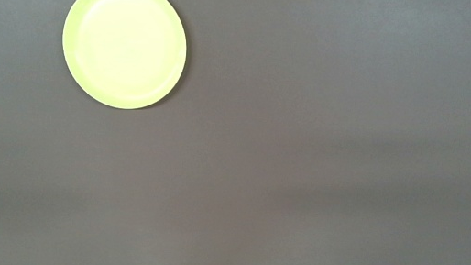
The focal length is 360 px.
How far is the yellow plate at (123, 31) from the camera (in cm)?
54.3
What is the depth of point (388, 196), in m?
0.618
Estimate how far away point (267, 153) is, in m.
0.596
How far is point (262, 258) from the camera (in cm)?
65.5
